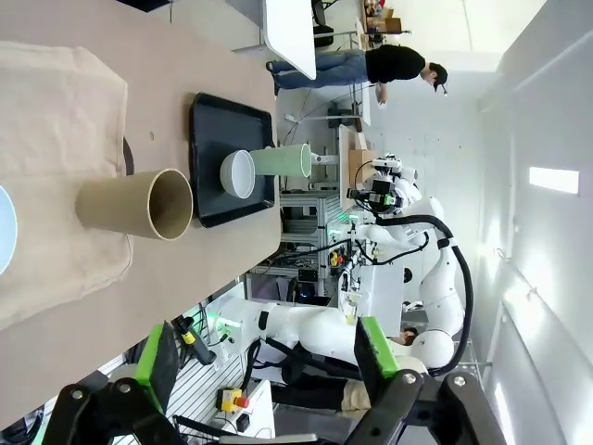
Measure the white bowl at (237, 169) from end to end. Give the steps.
True size ≈ 10.3 cm
Edges: (237, 151), (237, 197)
Size in the image = 197 − 151 = 46 px
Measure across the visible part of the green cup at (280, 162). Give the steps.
True size ≈ 7.2 cm
Edges: (280, 146), (280, 174)
Size in the image = 174 − 146 = 28 px
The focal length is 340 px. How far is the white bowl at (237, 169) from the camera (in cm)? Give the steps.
Depth = focal length × true size ÷ size in the image = 340 × 10.3 ÷ 46 = 76.1 cm
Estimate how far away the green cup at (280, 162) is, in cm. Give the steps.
Depth = focal length × true size ÷ size in the image = 340 × 7.2 ÷ 28 = 87.4 cm
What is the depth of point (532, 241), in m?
3.093
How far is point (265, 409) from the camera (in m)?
1.235
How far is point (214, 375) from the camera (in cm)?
102.6
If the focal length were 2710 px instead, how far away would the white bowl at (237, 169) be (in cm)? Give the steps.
Depth = focal length × true size ÷ size in the image = 2710 × 10.3 ÷ 46 = 606.8 cm
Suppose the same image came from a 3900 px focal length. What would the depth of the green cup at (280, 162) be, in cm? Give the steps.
Depth = focal length × true size ÷ size in the image = 3900 × 7.2 ÷ 28 = 1002.9 cm
